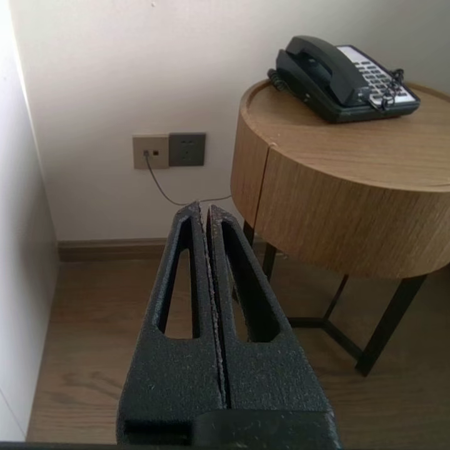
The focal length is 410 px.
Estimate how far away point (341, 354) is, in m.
0.991
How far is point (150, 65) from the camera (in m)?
0.841
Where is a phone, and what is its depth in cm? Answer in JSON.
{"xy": [352, 91], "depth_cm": 58.7}
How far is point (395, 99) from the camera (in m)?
0.617
